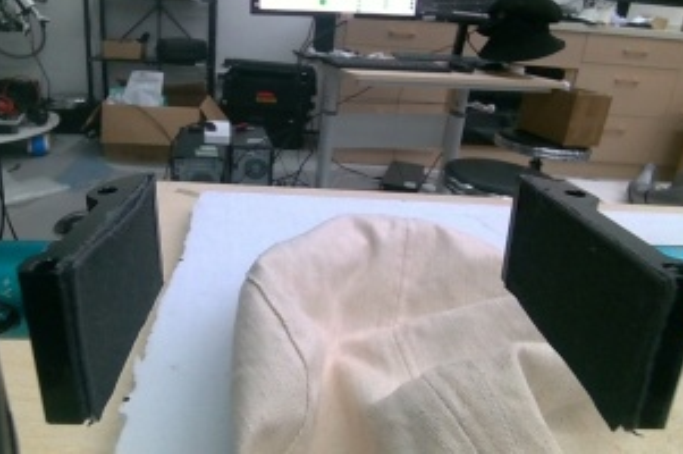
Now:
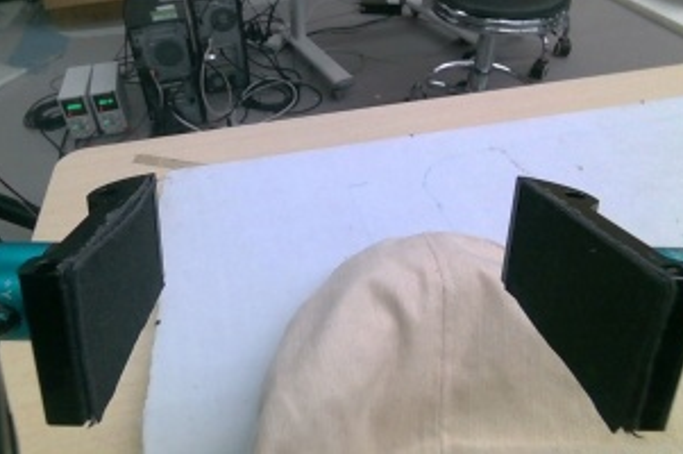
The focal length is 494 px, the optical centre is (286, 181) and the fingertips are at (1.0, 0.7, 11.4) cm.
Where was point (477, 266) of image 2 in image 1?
[435, 223]
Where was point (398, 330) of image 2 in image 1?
[369, 245]
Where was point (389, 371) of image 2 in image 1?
[359, 269]
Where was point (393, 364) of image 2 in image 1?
[363, 268]
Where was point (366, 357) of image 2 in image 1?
[340, 261]
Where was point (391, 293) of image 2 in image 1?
[368, 223]
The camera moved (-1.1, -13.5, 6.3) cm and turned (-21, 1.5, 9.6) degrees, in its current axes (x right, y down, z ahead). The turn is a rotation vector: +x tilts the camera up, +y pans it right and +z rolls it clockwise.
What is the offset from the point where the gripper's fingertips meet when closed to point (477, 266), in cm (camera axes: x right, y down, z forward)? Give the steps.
Same point in image 1: (435, 223)
Lens distortion: small
Without the rotation = (435, 223) rotated by (21, -1.5, -9.6) degrees = (417, 13)
Parallax in y = 13 − 266 = -253 px
Pixels from centre = 13 − 181 = -168 px
Depth = (focal length × move down − pixels from centre × move ahead) ÷ parallax = (494 × (-13.5) − (-168) × 6.3) ÷ (-253) = (-6669 − (-1058.4)) ÷ (-253) = -5610.6 ÷ (-253) = 22.2 cm
Right of the camera = (x − centre x) × depth ÷ focal length = (477 − 286) × 22.2 ÷ 494 = 8.6 cm
Down from the camera = (y − centre y) × depth ÷ focal length = (266 − 181) × 22.2 ÷ 494 = 3.8 cm
Offset = (right, down, depth) − fingertips = (8.6, 3.8, 22.2) − (1.0, 0.7, 11.4) = (7.6, 3.1, 10.8) cm
If I closed now, would that point be between the fingertips? no
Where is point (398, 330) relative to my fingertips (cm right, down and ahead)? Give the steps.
Same point in image 1: (369, 245)
Lens distortion: small
Without the rotation = (369, 245) rotated by (21, -1.5, -9.6) degrees = (352, 48)
Parallax in y = 48 − 330 = -282 px
Pixels from centre = 48 − 181 = -133 px
Depth = (focal length × move down − pixels from centre × move ahead) ÷ parallax = (494 × (-13.5) − (-133) × 6.3) ÷ (-282) = (-6669 − (-837.9)) ÷ (-282) = -5831.1 ÷ (-282) = 20.7 cm
Right of the camera = (x − centre x) × depth ÷ focal length = (398 − 286) × 20.7 ÷ 494 = 4.7 cm
Down from the camera = (y − centre y) × depth ÷ focal length = (330 − 181) × 20.7 ÷ 494 = 6.2 cm
Offset = (right, down, depth) − fingertips = (4.7, 6.2, 20.7) − (1.0, 0.7, 11.4) = (3.7, 5.5, 9.3) cm
If I closed now, would that point be between the fingertips? no
